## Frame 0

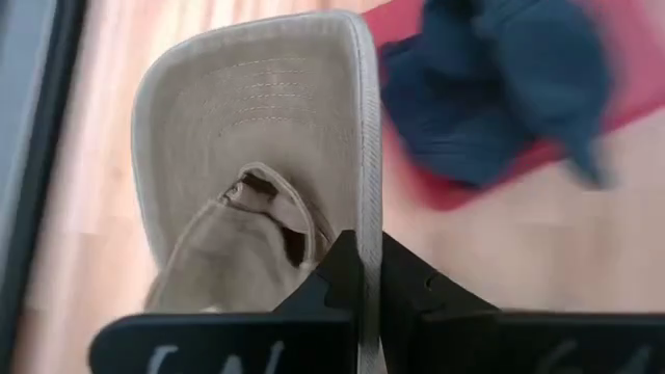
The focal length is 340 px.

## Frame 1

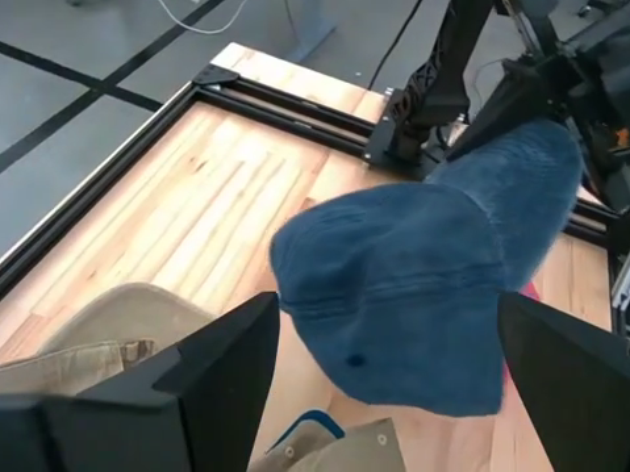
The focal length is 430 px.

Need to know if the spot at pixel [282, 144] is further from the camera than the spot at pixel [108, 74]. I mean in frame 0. No
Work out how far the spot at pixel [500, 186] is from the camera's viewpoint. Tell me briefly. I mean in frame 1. Depth: 10 inches.
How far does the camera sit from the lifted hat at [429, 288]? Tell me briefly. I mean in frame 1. Approximately 8 inches.
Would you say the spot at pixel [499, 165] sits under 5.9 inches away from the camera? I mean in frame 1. No
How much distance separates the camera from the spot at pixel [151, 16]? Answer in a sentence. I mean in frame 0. The camera is 14 inches from the spot at pixel [151, 16].
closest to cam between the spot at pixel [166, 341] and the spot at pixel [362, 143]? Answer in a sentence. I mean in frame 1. The spot at pixel [166, 341] is nearer.
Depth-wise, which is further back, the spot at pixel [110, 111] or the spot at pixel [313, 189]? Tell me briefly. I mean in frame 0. Farther: the spot at pixel [110, 111]
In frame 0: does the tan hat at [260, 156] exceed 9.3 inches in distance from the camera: No
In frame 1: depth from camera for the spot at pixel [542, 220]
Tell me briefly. 9 inches.
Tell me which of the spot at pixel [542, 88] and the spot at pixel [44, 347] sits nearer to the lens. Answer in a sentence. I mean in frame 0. The spot at pixel [542, 88] is closer.
